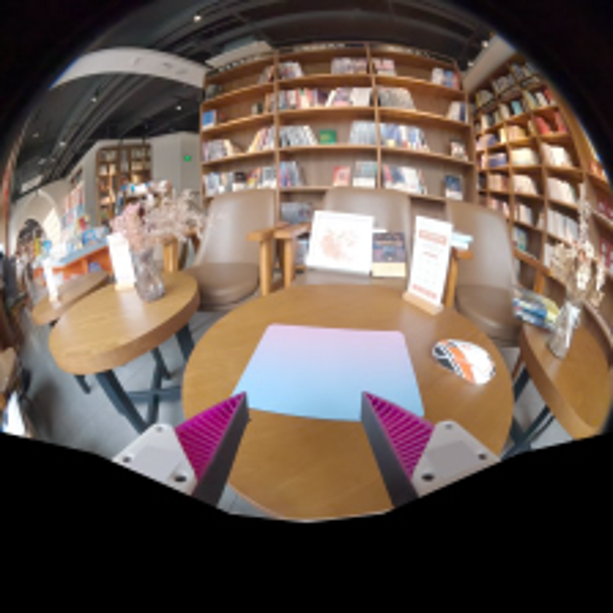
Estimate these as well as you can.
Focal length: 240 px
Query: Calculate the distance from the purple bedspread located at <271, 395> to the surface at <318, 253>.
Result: This photo doesn't show any purple bedspread.
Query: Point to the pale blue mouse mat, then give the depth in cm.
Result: <332, 370>, 35.8 cm
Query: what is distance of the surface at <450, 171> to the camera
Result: That's 160.5 cm.
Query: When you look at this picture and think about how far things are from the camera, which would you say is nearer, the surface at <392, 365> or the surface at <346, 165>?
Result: The surface at <392, 365> sits closer.
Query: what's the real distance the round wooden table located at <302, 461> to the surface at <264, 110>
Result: Approximately 239.7 cm.
